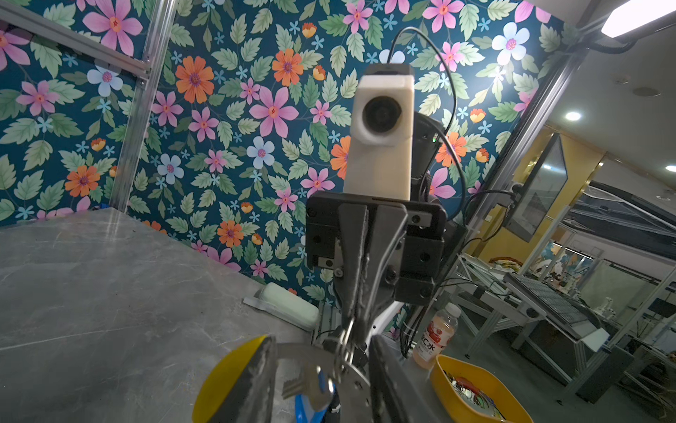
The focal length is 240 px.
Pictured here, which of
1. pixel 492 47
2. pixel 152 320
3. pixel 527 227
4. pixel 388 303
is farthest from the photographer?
pixel 527 227

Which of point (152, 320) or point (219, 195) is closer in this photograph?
point (152, 320)

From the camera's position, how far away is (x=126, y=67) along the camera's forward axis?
2.011 ft

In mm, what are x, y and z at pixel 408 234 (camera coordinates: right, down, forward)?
(64, 15, 181)

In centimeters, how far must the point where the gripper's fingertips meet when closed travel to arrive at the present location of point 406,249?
11.0

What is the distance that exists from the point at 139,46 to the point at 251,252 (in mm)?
622

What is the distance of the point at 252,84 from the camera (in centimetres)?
67.4

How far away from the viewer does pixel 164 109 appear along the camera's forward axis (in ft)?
2.343

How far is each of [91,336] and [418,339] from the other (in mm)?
798

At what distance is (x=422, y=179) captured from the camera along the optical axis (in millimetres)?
243

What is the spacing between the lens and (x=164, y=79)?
0.696m

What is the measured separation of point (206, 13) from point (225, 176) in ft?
1.367

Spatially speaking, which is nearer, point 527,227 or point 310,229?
point 310,229

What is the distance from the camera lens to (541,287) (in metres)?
0.587

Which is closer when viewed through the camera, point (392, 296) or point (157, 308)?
point (392, 296)

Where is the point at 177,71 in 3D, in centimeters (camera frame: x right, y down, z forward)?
(-42.6, -38.8, 68.8)

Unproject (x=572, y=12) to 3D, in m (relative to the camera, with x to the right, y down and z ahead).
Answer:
(0.670, -0.506, 0.639)

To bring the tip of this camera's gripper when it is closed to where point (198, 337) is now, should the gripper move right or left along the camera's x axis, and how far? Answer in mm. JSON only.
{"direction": "left", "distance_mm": 255}

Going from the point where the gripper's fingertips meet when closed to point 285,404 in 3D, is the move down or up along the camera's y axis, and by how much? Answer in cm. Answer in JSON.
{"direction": "down", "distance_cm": 28.3}

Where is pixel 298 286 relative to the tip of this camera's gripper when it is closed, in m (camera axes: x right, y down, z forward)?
(-0.089, 0.176, 0.700)

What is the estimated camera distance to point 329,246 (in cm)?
19.0

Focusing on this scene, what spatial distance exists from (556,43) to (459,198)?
1.340 ft

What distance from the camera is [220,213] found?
0.768 meters

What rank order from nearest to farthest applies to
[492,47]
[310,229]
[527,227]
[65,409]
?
[310,229] → [65,409] → [492,47] → [527,227]

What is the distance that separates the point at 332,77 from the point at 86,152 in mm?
683

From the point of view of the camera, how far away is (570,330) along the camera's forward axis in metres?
0.433

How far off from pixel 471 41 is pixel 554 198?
0.489m
